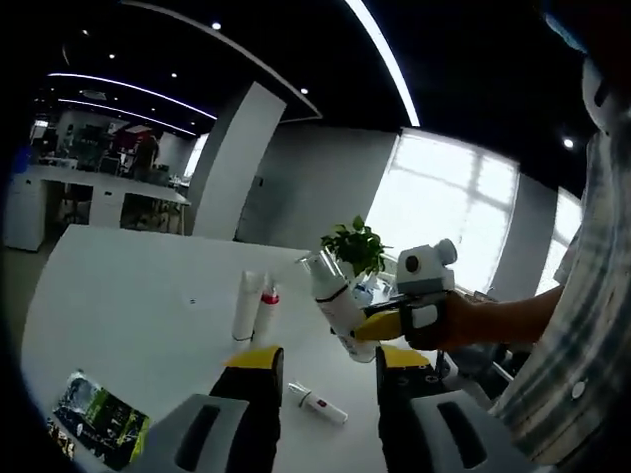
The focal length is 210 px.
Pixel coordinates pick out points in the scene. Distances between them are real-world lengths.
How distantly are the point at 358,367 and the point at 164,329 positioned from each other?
0.45 m

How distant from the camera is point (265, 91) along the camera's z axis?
2.37 metres

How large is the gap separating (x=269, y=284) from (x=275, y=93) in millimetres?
3407

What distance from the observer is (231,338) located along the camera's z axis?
15.59 inches

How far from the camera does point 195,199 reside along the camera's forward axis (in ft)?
8.13

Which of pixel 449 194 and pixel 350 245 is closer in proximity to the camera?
pixel 350 245

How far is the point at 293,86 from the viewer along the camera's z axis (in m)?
2.39

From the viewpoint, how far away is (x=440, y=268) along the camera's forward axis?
0.22 m

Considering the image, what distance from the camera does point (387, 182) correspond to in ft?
8.54

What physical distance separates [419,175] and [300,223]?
1827mm

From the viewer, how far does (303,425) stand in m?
0.23

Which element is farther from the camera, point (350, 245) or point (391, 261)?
point (391, 261)

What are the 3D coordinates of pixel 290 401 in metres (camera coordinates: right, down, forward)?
(-0.048, 0.283, 0.282)

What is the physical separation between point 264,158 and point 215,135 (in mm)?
1386

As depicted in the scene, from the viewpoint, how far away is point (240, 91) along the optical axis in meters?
2.33

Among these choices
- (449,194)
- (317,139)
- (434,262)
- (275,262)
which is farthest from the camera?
(317,139)

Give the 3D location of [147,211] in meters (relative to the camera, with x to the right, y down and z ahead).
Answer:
(-2.647, -0.447, 2.537)

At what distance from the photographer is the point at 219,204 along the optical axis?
103.77 inches

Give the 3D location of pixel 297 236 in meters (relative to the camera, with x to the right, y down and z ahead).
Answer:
(-0.270, 0.000, 3.172)

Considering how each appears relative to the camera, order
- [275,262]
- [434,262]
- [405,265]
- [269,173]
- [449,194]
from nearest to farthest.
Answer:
[434,262]
[405,265]
[275,262]
[449,194]
[269,173]

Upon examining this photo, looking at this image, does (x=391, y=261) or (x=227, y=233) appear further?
(x=227, y=233)

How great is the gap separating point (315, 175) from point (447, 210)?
1.95m

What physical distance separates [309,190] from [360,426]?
309.4cm
